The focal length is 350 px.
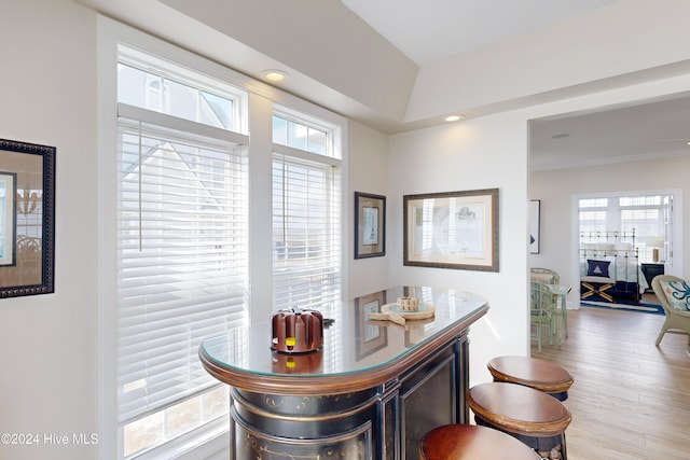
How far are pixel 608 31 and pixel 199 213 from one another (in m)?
2.82

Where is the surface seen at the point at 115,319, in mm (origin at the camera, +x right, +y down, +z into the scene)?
(-1122, 438, 1736)

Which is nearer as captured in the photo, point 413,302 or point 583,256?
point 413,302

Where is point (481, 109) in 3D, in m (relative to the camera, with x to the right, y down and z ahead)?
(1.16, -1.03, 3.02)

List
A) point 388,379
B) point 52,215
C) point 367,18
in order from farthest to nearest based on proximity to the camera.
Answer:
point 367,18, point 52,215, point 388,379

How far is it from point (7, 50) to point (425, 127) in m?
3.06

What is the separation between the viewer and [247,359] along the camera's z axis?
4.13ft

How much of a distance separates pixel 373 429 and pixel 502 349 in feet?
7.39

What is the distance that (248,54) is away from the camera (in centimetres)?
204

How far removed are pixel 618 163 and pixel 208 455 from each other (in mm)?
8166

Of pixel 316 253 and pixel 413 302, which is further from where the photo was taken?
pixel 316 253

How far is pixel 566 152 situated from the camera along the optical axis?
6.18 m

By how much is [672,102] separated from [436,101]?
107 inches

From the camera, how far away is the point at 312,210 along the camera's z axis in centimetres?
298

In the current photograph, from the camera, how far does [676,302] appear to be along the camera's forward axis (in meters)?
4.48

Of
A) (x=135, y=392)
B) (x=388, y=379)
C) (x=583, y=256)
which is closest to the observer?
(x=388, y=379)

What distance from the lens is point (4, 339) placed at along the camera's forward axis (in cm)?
142

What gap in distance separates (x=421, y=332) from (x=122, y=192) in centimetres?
162

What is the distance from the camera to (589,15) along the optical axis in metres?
2.28

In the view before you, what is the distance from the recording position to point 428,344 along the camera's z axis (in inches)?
58.4

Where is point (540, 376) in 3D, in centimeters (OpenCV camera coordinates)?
(104, 78, 188)

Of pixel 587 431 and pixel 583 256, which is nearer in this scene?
pixel 587 431

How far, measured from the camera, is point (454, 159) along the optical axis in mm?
3418
